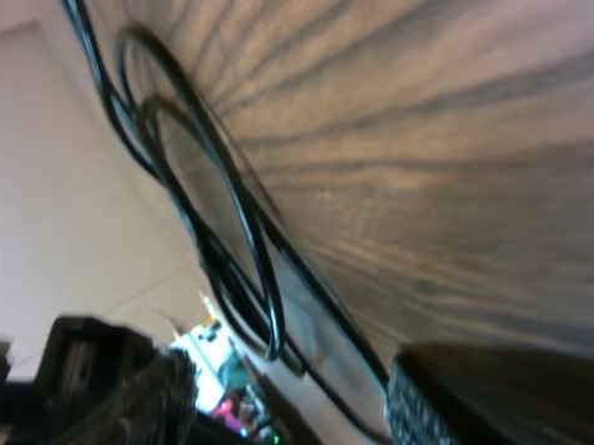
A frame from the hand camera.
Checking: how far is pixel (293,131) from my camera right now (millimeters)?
80 mm or so.

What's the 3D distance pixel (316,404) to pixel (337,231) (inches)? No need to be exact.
Best guess: 7 in.

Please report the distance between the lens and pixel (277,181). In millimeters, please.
It's roughly 102 mm from the lens.

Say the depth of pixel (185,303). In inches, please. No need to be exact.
Pixel (185,303) sits about 39 in away.

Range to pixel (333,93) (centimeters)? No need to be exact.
The depth is 6 cm.

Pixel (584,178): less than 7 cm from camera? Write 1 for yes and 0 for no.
1

